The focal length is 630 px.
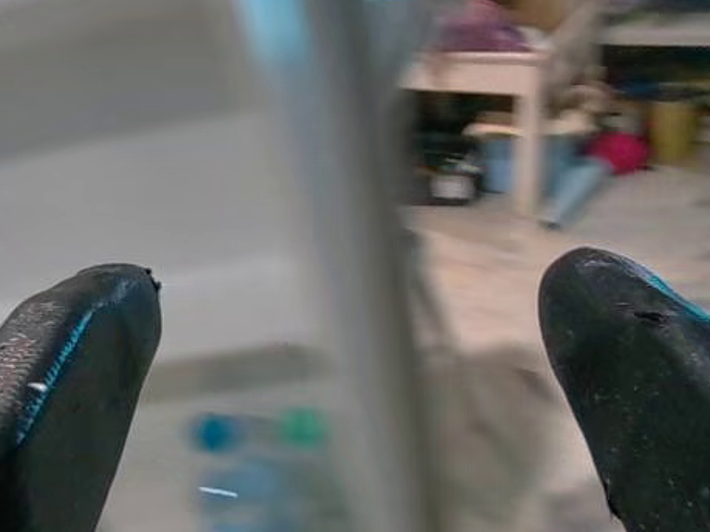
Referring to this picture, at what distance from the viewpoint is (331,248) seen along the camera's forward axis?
1.028ft

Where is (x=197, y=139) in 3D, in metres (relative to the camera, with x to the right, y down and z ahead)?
(-0.086, -0.068, 0.337)

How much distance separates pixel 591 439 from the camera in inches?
3.62

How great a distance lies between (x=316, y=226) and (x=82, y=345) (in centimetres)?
23.8

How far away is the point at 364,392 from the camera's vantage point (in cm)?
37.4

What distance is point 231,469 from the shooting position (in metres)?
0.473

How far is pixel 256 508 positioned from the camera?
47.6 centimetres

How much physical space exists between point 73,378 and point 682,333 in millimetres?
68

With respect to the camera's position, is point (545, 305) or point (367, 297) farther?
point (367, 297)

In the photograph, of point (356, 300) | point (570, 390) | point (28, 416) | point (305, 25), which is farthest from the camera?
point (356, 300)

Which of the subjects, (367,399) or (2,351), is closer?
(2,351)

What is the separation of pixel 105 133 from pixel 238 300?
0.119 m

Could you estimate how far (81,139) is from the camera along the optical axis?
1.108 ft

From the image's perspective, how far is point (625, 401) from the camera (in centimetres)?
8.0

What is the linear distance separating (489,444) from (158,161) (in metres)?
0.843

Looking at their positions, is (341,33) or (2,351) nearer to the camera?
(2,351)

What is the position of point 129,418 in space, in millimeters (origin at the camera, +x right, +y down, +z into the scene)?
(-32, 22, 88)

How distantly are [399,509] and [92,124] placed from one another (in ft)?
1.068

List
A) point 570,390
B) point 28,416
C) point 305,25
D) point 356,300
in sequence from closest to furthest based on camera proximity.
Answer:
point 28,416 < point 570,390 < point 305,25 < point 356,300

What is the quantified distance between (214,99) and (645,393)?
288 mm

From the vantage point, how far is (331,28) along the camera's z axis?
0.279 meters

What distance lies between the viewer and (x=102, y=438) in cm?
7.5

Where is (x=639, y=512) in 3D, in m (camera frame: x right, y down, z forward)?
(0.034, 0.030, 0.078)
